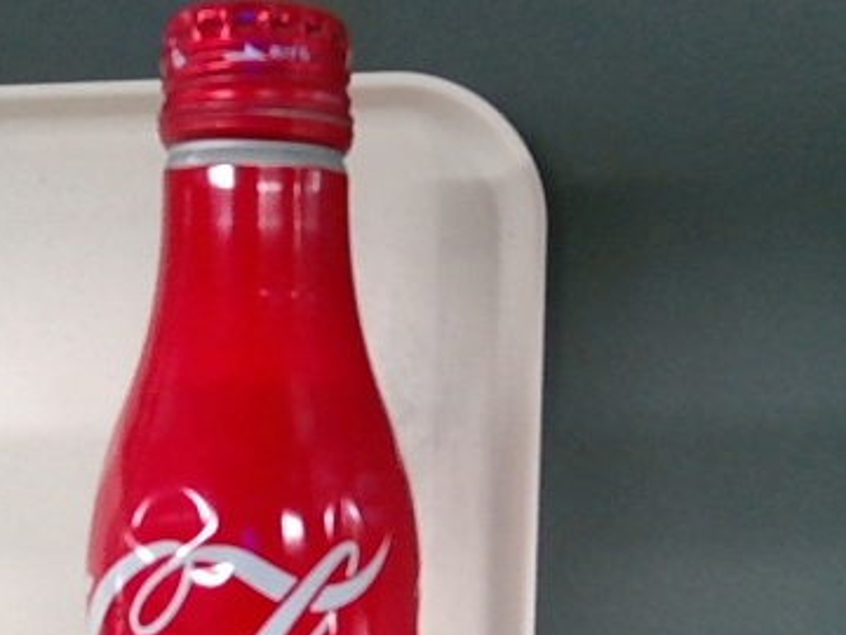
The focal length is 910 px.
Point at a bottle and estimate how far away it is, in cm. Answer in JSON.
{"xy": [252, 546], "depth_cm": 11.4}
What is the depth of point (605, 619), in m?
0.22
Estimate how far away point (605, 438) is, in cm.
21.9
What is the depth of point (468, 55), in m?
0.21
